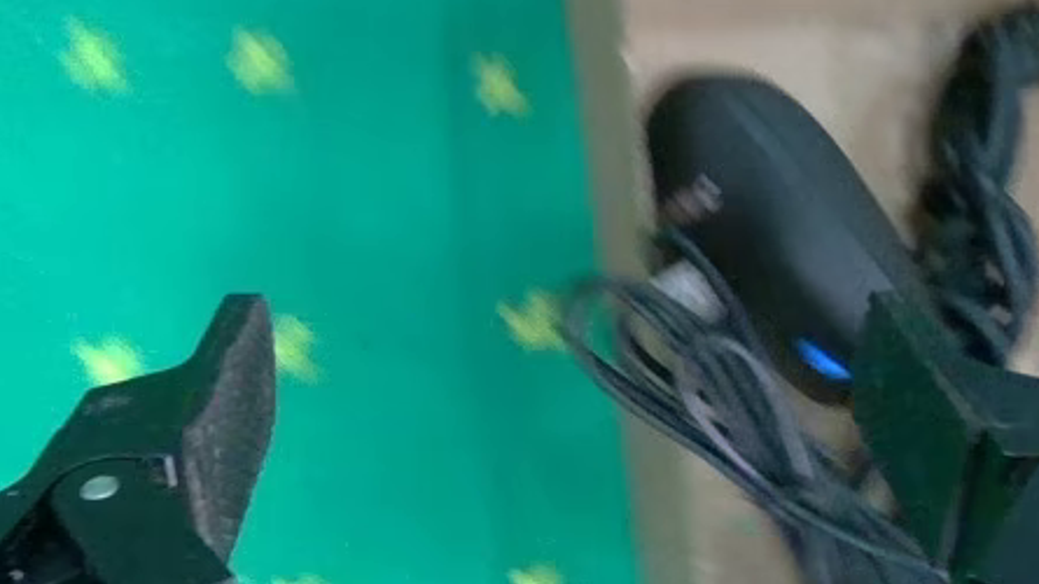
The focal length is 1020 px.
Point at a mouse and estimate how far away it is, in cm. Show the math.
Position in the image: (757, 183)
Opposite edges: (717, 272), (851, 167)
Apparent size = sqrt((851 - 717)^2 + (272 - 167)^2) = 170 px
True size ≈ 4.6 cm
Distance from the camera = focal length * true size / apparent size = 1020 * 4.6 / 170 = 27.6 cm
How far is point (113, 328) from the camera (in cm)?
25.2
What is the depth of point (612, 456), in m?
0.292
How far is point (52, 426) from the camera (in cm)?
24.4
